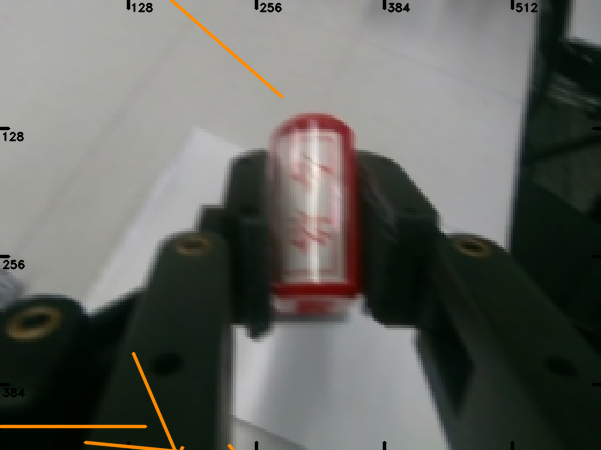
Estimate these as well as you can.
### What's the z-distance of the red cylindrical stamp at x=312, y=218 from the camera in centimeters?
10.0 centimeters

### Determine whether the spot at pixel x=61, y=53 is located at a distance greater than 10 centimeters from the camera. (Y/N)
Y

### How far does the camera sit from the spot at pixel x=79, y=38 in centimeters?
21.7 centimeters

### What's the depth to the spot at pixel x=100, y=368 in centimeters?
6.6 centimeters

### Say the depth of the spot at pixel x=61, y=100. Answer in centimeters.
19.8 centimeters

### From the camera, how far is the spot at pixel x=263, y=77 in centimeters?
22.5 centimeters

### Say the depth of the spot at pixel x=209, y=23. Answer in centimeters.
23.6 centimeters

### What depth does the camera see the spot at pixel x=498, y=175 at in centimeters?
22.0 centimeters

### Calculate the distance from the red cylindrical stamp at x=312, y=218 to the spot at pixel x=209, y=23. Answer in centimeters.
18.9 centimeters

